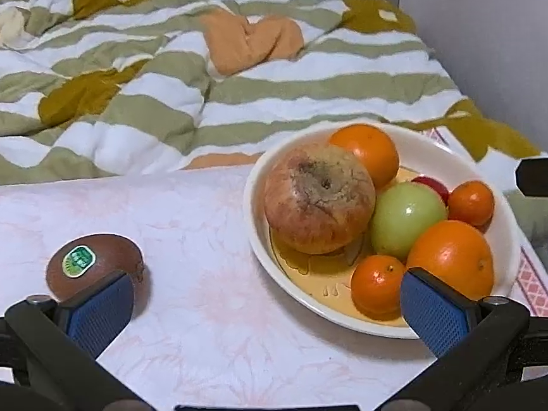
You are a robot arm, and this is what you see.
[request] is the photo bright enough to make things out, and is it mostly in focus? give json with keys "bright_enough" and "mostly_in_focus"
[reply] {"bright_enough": true, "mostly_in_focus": true}
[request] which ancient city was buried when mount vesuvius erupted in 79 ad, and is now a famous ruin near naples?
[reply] pompeii
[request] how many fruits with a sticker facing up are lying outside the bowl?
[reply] just one
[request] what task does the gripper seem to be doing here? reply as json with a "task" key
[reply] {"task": "moving fruit between the table and a bowl"}
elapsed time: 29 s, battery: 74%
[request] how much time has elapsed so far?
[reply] 29 seconds have elapsed so far.
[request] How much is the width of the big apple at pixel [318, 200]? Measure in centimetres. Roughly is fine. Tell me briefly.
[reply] Somewhere near 7 cm.
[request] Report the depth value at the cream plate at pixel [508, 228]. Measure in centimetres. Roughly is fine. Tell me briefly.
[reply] 31 cm from the camera.
